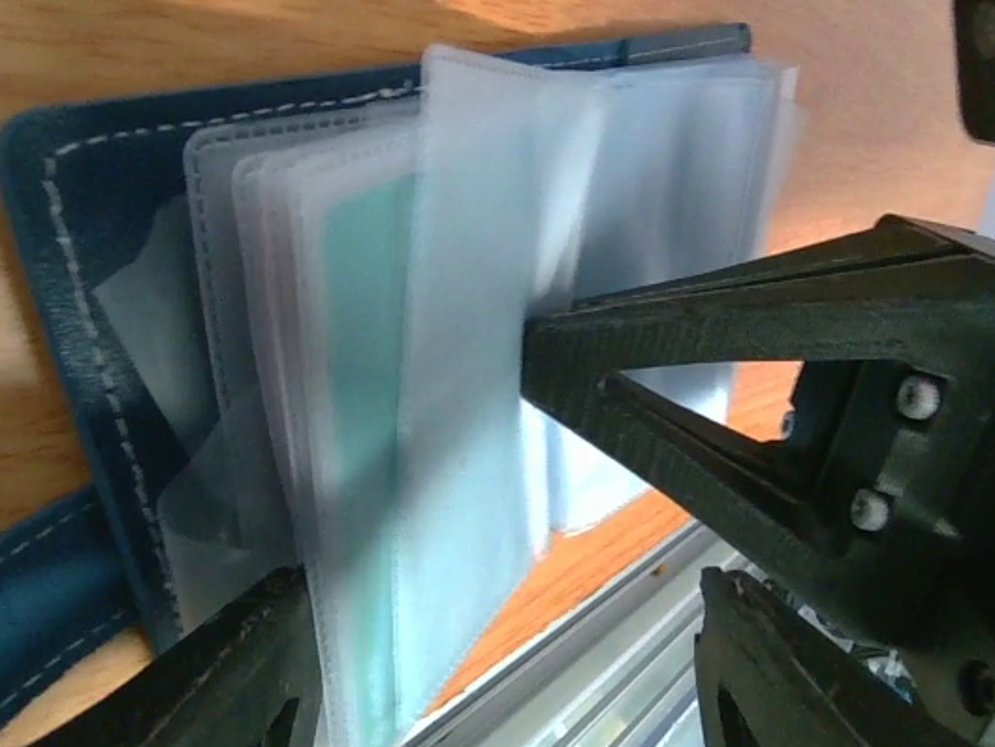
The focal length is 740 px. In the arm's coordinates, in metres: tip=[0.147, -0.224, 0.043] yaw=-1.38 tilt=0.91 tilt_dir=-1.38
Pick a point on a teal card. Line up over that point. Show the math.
Teal card: pixel (362, 450)
Going straight down, the gripper lands at: (388, 536)
Offset right in the picture: about -0.004 m
Offset up in the picture: about 0.017 m
Picture right, in the arm's axes = (cos(yaw), sin(yaw)) = (cos(-1.38), sin(-1.38)) = (0.190, -0.982)
Picture up, in the arm's axes = (-sin(yaw), cos(yaw)) = (0.982, 0.190)
Move = offset right * picture right + offset up * picture up = -0.004 * (0.190, -0.982) + 0.017 * (0.982, 0.190) = (0.016, 0.007) m
Goal = tip + move = (0.147, -0.224) + (0.016, 0.007) = (0.163, -0.217) m
Distance to move = sqrt(0.016^2 + 0.007^2) = 0.017 m
Lined up already (within 0.02 m)? 0.017 < 0.02, so yes
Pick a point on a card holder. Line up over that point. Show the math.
Card holder: pixel (79, 260)
Going straight down, the gripper lands at: (388, 536)
Offset right in the picture: about -0.027 m
Offset up in the picture: about 0.048 m
Picture right, in the arm's axes = (cos(yaw), sin(yaw)) = (cos(-1.38), sin(-1.38)) = (0.190, -0.982)
Picture up, in the arm's axes = (-sin(yaw), cos(yaw)) = (0.982, 0.190)
Move = offset right * picture right + offset up * picture up = -0.027 * (0.190, -0.982) + 0.048 * (0.982, 0.190) = (0.042, 0.036) m
Goal = tip + move = (0.147, -0.224) + (0.042, 0.036) = (0.189, -0.188) m
Distance to move = sqrt(0.042^2 + 0.036^2) = 0.055 m
Lined up already (within 0.02 m)? 0.055 >= 0.02, so no
